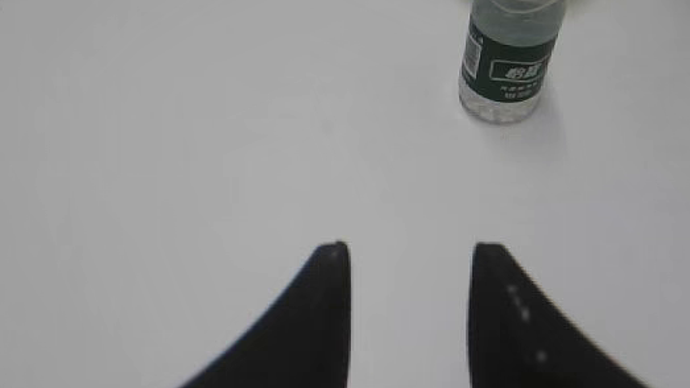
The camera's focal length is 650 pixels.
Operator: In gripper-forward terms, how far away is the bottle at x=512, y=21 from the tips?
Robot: about 283mm
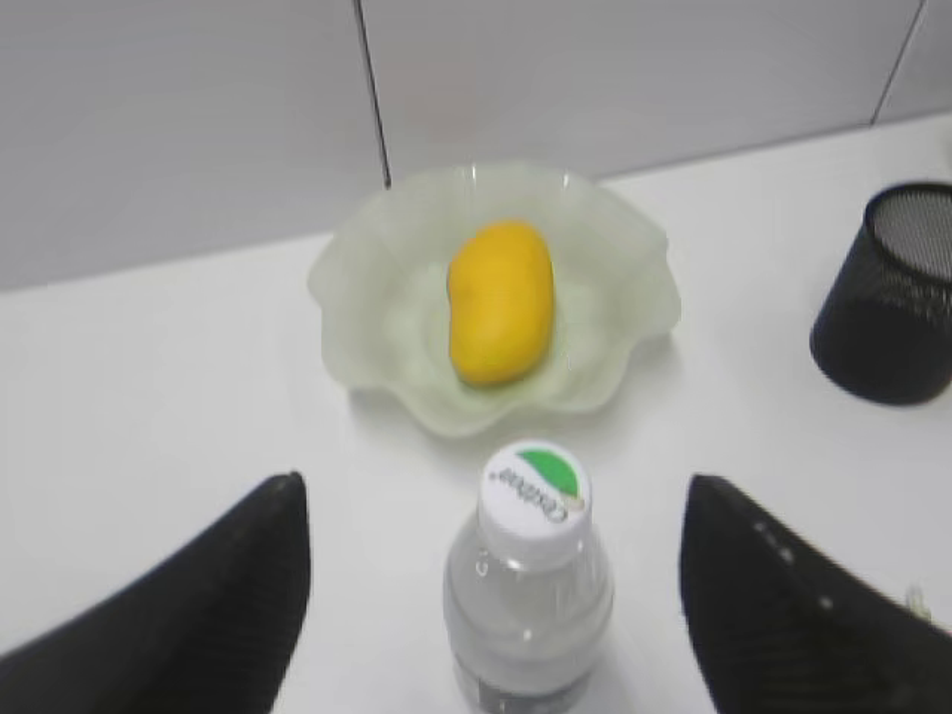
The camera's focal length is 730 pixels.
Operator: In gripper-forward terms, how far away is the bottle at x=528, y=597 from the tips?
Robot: about 75mm
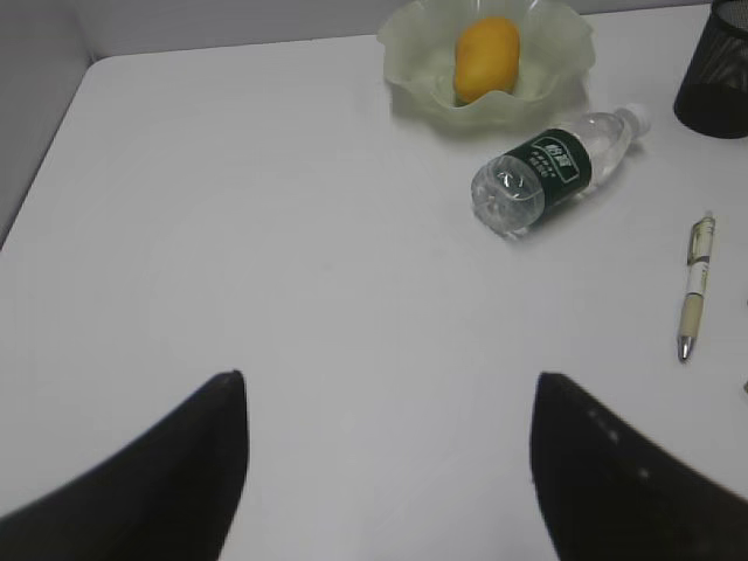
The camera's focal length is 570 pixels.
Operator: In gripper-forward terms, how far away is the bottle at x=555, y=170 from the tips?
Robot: about 327mm
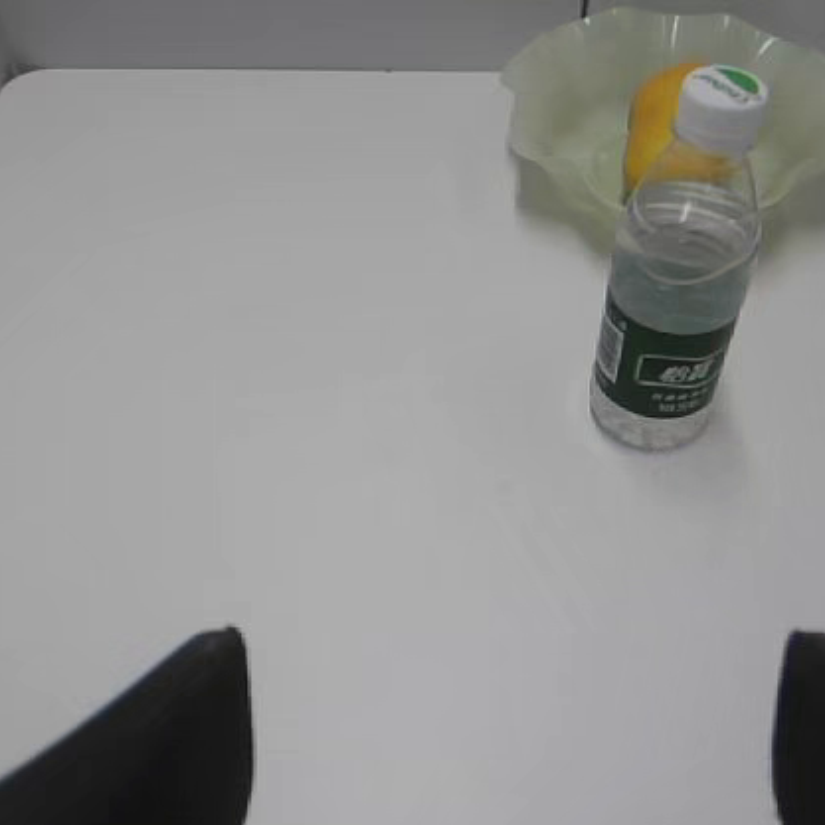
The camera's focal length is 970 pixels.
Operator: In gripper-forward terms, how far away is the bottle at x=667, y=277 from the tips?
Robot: about 280mm
